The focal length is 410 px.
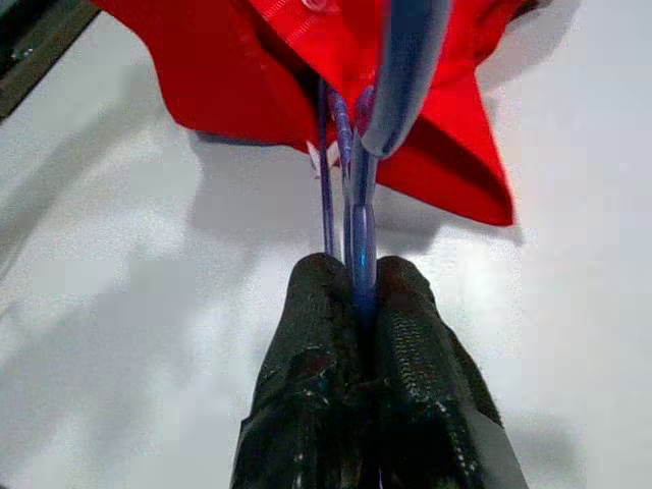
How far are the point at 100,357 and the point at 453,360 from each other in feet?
0.765

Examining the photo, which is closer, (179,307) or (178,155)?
(179,307)

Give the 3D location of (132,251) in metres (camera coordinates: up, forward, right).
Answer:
(-0.007, 0.275, -0.127)

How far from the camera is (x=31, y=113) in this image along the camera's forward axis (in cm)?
45.6

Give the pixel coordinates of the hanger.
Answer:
(405,61)

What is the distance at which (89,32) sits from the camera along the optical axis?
54.3 cm

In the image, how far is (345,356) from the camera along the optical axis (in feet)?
0.209

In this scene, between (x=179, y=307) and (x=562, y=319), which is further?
(x=179, y=307)

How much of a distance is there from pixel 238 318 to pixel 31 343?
0.490 feet

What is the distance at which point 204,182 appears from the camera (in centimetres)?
28.0

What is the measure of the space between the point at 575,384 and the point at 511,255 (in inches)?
2.24

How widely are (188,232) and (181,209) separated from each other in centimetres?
2.3

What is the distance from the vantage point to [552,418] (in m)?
0.144

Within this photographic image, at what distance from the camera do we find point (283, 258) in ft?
0.721

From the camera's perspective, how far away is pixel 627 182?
17.9 cm

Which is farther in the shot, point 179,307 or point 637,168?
point 179,307

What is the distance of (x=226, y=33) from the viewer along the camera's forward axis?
0.200m

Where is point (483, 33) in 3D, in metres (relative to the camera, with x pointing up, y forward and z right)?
(0.122, 0.240, 0.094)
